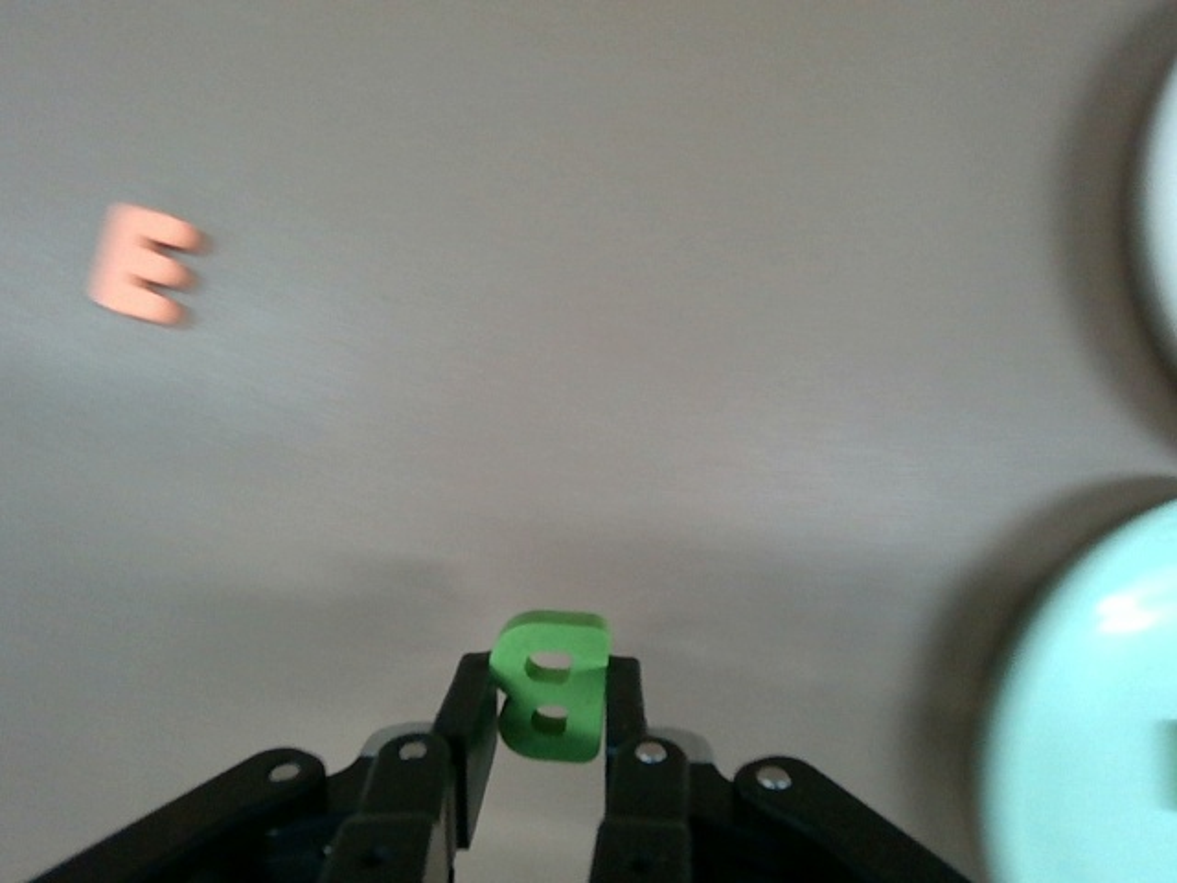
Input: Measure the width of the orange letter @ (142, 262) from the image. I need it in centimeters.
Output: 3.0 cm
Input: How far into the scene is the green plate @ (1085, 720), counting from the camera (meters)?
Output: 0.233 m
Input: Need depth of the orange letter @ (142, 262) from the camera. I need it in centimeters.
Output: 21.0 cm
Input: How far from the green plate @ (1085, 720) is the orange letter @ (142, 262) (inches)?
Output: 13.0 in
